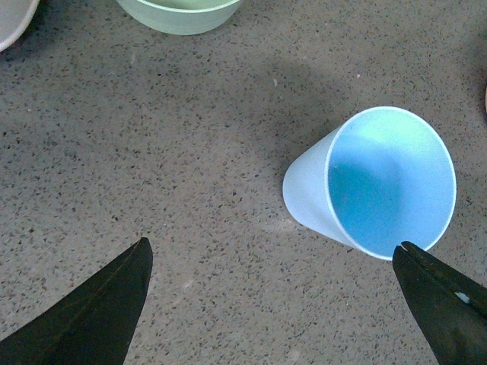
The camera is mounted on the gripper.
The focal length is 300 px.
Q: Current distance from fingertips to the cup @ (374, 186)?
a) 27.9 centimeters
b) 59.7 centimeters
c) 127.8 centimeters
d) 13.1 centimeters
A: d
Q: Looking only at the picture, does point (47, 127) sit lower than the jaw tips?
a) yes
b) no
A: b
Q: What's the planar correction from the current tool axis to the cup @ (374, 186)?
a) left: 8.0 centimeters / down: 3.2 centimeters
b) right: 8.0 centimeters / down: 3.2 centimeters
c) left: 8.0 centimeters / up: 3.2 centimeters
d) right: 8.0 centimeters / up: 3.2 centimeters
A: b
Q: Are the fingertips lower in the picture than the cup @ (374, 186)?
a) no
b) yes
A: b
